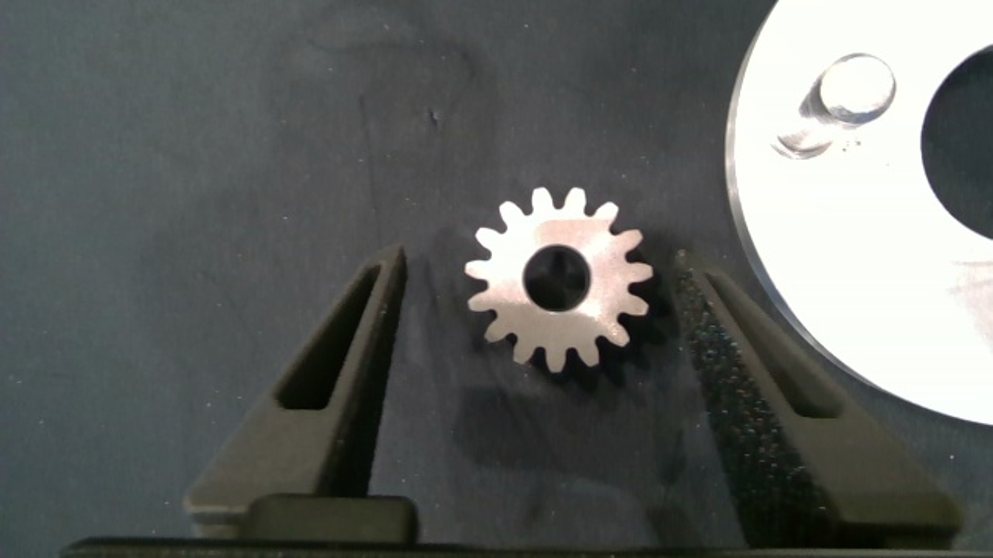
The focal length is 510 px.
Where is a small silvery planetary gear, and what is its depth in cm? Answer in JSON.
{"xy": [560, 330], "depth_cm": 11.4}
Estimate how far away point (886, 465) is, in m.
0.068
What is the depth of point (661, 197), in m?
0.137
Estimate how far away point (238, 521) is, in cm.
6.3
